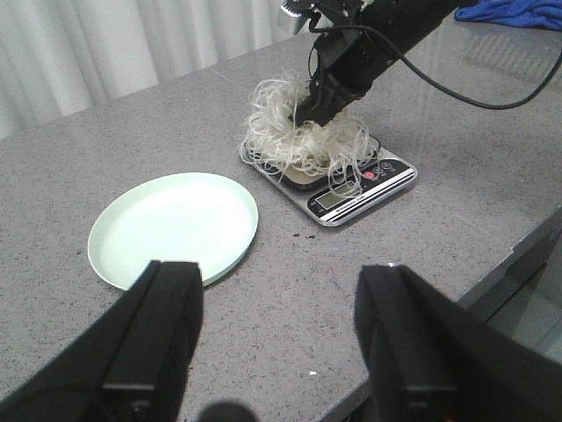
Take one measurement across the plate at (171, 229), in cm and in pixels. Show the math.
True size ~ 18.3 cm
Edge pixels: (89, 234), (257, 226)
Size in the image = sqrt((257 - 89)**2 + (234 - 226)**2) = 168 px
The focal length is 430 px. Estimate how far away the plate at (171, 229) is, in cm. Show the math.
Depth = focal length * true size / size in the image = 430 * 18.3 / 168 = 46.8 cm
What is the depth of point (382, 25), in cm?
39.9
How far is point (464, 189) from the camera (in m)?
0.51
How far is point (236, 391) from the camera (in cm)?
34.7
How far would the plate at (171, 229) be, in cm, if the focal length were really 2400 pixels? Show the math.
Depth = focal length * true size / size in the image = 2400 * 18.3 / 168 = 261.4 cm
